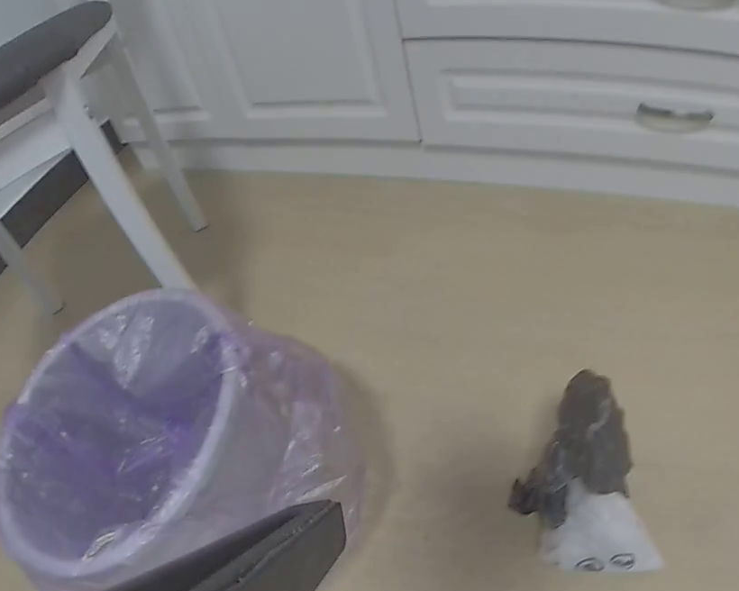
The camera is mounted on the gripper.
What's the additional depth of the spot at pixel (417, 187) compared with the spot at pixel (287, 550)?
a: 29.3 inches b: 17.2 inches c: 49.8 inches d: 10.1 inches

a

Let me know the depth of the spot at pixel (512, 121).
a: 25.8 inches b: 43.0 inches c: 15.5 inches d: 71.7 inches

a

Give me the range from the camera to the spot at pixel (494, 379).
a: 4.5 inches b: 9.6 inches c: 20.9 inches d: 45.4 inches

c

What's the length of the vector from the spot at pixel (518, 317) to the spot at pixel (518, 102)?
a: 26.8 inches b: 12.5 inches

b

